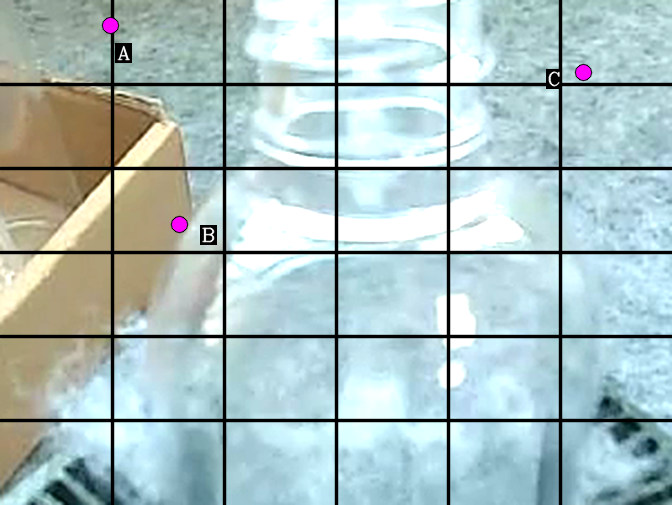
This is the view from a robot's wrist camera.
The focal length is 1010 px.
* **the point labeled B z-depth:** 24 centimeters
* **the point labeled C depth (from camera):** 30 centimeters
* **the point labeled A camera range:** 34 centimeters
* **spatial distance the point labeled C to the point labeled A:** 15 centimeters
